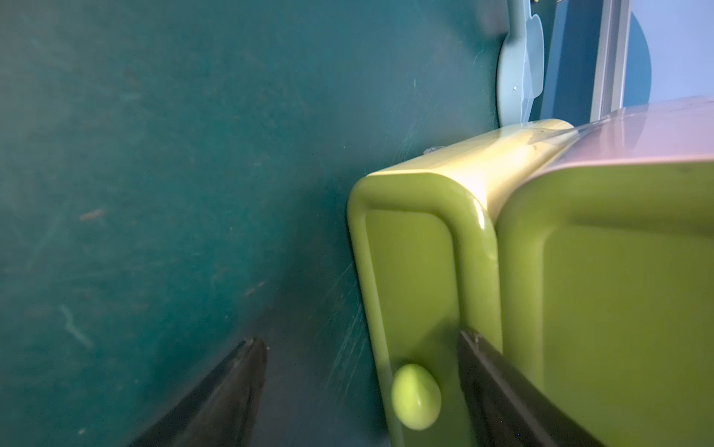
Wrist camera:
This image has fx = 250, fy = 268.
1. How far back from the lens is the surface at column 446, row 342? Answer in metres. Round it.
roughly 0.11 m
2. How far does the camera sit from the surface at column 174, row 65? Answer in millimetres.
roughly 82 mm
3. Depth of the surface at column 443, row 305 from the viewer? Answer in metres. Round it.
roughly 0.10 m
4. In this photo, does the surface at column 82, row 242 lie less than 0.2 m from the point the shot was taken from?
yes
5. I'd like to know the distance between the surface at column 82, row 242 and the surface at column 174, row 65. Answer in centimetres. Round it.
roughly 6 cm
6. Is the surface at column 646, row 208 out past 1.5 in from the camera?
yes
